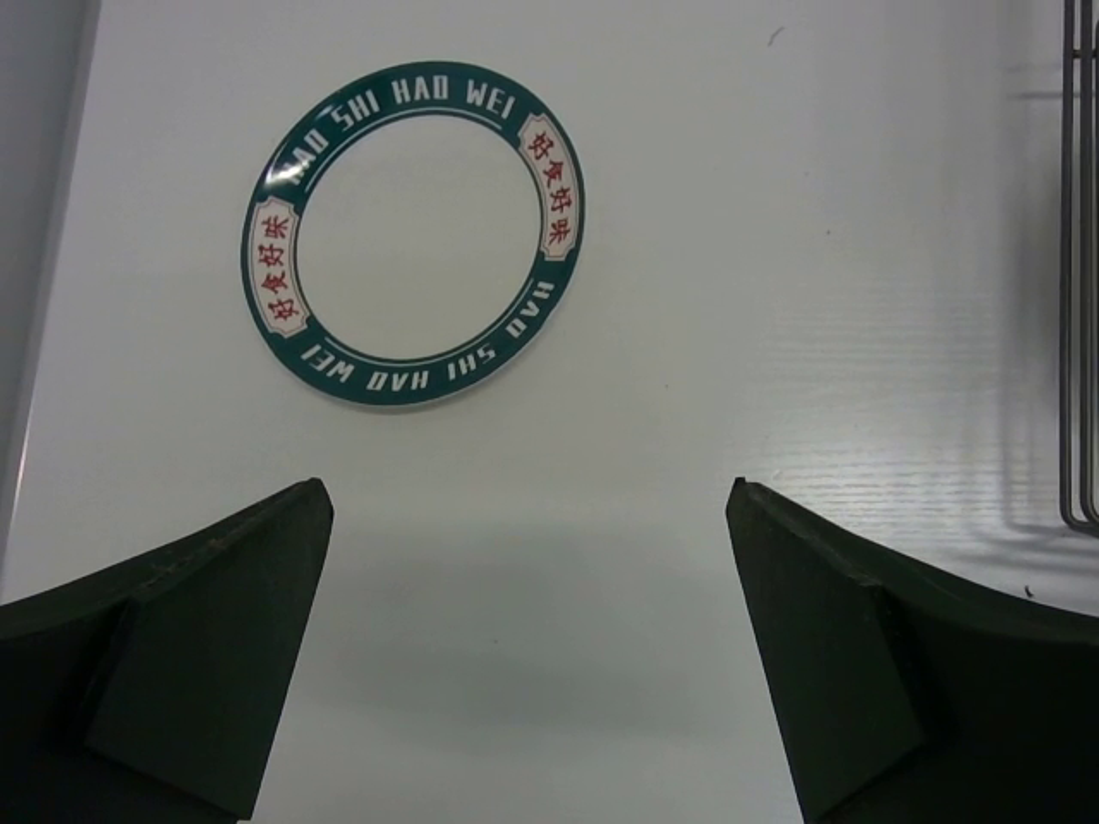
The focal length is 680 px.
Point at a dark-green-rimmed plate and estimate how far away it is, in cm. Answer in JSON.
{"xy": [412, 232], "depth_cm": 34.5}
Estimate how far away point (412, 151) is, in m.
0.353
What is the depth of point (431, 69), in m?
0.354
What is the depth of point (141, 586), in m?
0.088
